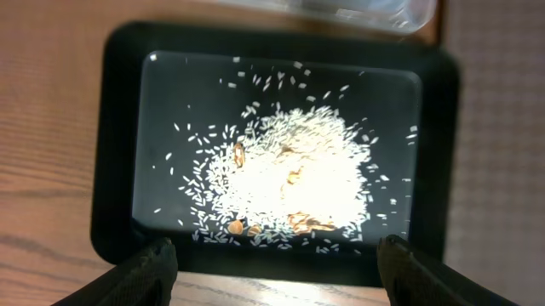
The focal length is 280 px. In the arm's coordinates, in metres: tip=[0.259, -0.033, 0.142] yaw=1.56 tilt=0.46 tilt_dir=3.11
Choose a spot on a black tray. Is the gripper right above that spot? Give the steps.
Black tray: at (169, 60)
Where the gripper would land: (271, 192)
Error right in the image ≈ -0.091 m
Error up in the image ≈ 0.115 m
Image right, in the arm's axes = (cos(yaw), sin(yaw)) = (cos(1.56), sin(1.56)) = (0.011, 1.000)
Image up, in the arm's axes = (-sin(yaw), cos(yaw)) = (-1.000, 0.011)
Move = error right · image right + error up · image up = -0.091 · (0.011, 1.000) + 0.115 · (-1.000, 0.011) = (-0.116, -0.090) m
Target = tip + move = (0.259, -0.033) + (-0.116, -0.090) = (0.143, -0.123) m
Distance to move = √((-0.116)² + (-0.090)²) = 0.147 m
Lined up (within 0.02 m)? 0.147 ≥ 0.02, so no
